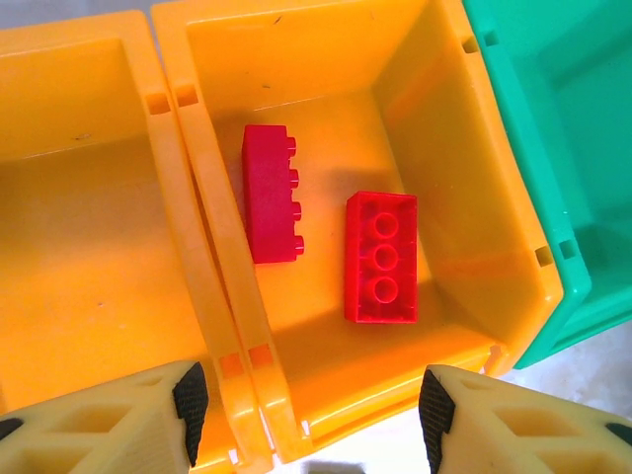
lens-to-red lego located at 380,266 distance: 19.5 centimeters.
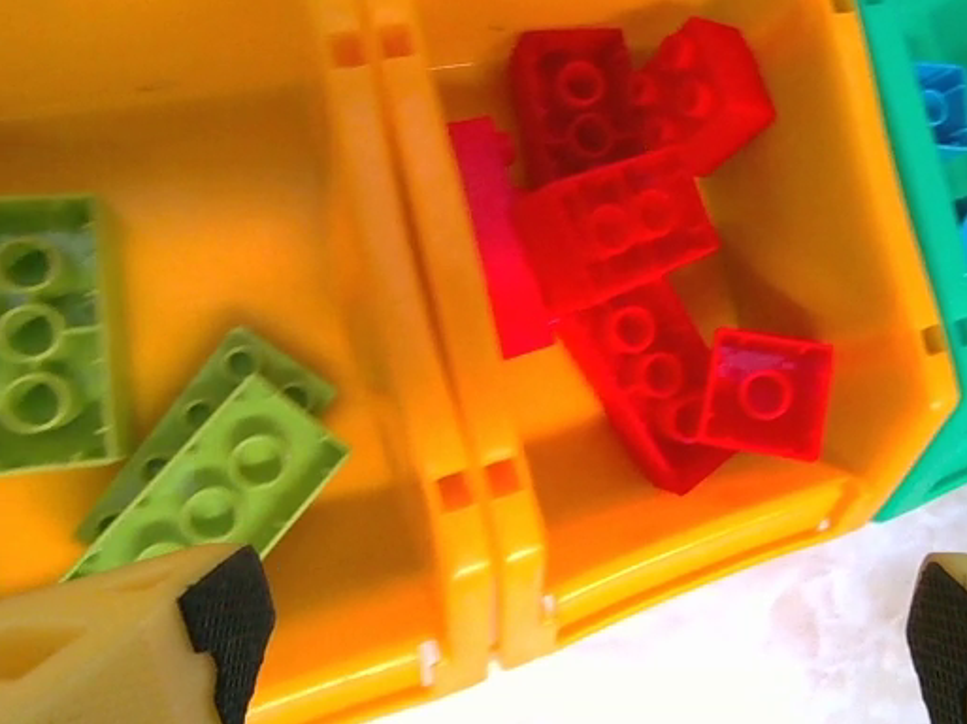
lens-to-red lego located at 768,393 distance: 20.3 centimeters.
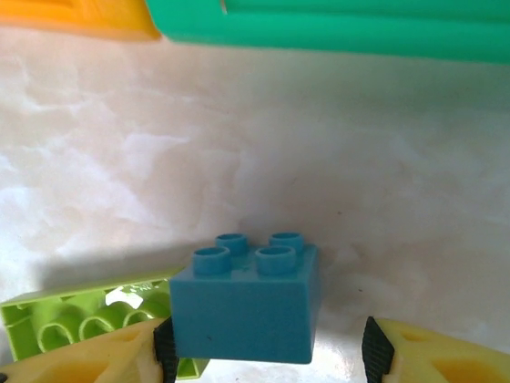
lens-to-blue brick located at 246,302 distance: 8.0 centimeters.
